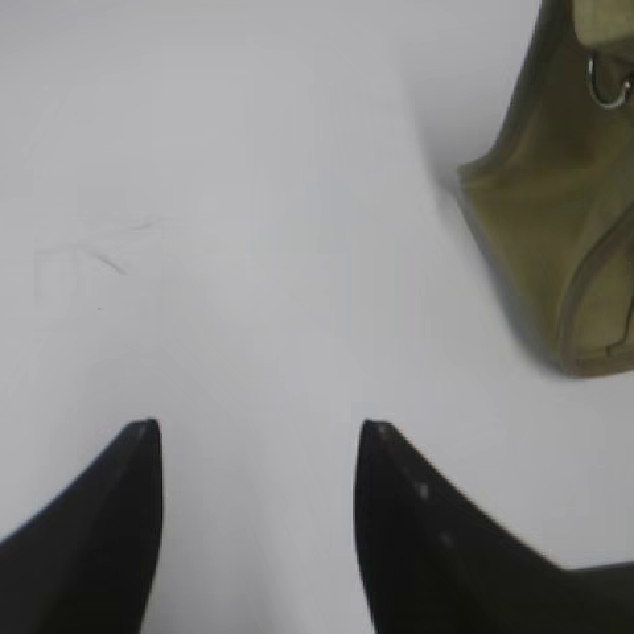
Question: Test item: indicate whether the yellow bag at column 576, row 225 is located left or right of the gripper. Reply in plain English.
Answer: In the photo, the yellow bag at column 576, row 225 is found to the right of the gripper.

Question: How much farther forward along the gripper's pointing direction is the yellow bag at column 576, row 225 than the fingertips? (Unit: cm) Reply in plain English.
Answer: The axial distance from the jaws to the yellow bag at column 576, row 225 is 23.5 cm.

